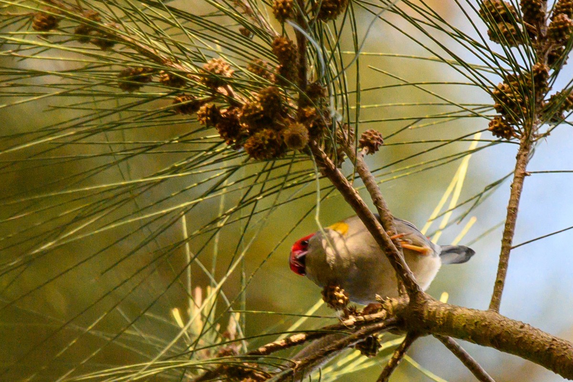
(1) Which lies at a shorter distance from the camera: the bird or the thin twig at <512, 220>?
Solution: The thin twig.
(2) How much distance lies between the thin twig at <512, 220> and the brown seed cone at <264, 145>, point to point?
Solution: 137 mm.
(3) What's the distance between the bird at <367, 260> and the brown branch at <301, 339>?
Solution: 101 mm.
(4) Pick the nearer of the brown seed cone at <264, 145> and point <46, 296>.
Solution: The brown seed cone at <264, 145>.
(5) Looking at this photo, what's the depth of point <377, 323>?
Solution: 417 mm.
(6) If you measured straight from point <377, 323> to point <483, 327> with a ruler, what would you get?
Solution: 58 mm.
